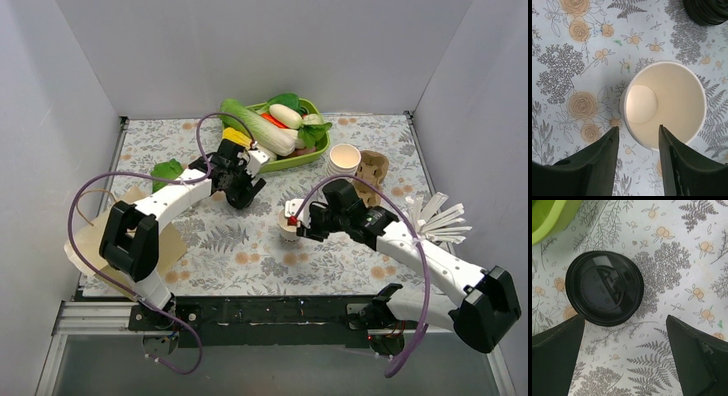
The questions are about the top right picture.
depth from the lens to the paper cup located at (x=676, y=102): 22.7 centimetres
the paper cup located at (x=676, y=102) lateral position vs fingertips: right 4.7 centimetres
